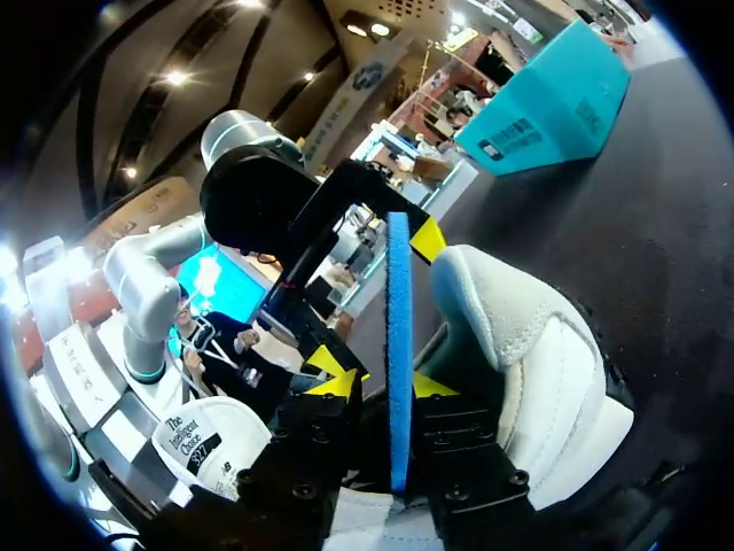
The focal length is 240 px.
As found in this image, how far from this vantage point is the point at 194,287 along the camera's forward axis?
128.3 cm

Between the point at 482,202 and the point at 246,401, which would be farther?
the point at 246,401

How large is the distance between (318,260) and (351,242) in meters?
1.919

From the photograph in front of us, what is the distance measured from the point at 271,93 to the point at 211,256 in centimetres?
538.6

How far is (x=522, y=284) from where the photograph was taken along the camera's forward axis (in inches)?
2.64

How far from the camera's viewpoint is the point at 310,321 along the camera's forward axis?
16.5 centimetres

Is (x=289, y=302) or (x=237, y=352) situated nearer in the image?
(x=289, y=302)

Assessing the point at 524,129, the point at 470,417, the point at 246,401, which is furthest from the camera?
the point at 246,401

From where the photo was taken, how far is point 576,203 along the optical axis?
19.4 cm

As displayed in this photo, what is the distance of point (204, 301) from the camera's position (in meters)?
1.299

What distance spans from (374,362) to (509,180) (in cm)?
45.8

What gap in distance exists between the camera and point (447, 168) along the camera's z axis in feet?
4.120

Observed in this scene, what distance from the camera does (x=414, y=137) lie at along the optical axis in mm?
5192

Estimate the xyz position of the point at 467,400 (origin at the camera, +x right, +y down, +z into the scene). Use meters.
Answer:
(0.032, 0.045, 0.081)

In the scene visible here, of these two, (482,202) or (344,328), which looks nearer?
(482,202)

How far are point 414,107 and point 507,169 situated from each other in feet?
23.343

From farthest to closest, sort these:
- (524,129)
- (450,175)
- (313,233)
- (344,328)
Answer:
1. (344,328)
2. (450,175)
3. (524,129)
4. (313,233)

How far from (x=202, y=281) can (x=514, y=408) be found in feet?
5.764

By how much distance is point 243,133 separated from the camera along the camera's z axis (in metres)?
0.185

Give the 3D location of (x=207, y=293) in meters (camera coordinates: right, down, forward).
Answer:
(-1.176, 0.073, 1.298)

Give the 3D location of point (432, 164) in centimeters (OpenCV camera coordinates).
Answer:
(29.1, -69.1, 128.0)

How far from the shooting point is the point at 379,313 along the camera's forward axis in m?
0.651

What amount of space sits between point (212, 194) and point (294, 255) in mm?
79
